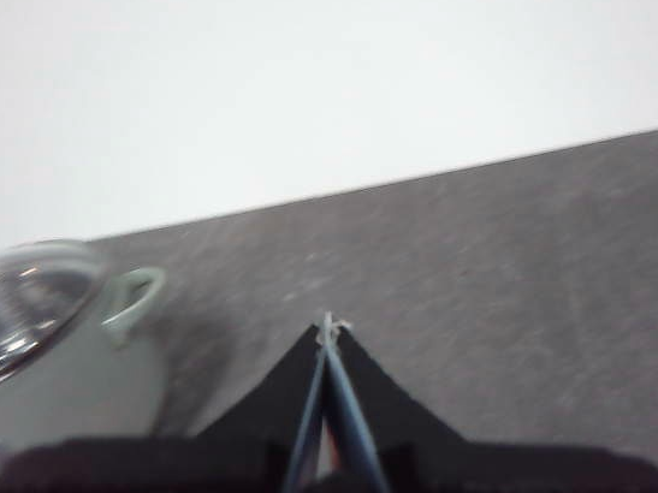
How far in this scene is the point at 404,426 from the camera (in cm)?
8.4

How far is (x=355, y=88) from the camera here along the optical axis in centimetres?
72.0

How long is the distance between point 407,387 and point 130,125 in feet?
1.839

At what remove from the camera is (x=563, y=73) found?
69.3cm

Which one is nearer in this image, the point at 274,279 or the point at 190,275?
the point at 274,279

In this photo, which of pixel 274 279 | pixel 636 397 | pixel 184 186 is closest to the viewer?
pixel 636 397

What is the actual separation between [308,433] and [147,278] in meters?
0.358

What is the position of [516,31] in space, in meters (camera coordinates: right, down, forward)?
(0.235, -0.269, 0.673)

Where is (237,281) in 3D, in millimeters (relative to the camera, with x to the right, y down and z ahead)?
(-105, 41, 626)

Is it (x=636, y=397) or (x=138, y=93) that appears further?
(x=138, y=93)

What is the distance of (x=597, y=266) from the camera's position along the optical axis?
0.489 meters

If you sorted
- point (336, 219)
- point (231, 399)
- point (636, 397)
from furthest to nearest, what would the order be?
point (336, 219) > point (231, 399) > point (636, 397)

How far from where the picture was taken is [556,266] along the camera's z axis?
1.653ft

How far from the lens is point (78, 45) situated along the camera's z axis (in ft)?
2.351

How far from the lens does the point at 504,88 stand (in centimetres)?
70.7

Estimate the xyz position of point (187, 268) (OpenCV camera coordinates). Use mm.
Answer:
(-179, 28, 685)

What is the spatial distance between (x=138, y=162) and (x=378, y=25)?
1.279ft

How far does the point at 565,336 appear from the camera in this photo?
422mm

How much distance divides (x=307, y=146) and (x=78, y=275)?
15.69 inches

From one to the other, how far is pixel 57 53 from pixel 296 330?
517mm

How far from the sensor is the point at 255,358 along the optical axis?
493 mm

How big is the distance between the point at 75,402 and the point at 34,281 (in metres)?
0.155

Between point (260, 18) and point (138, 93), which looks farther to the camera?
point (138, 93)
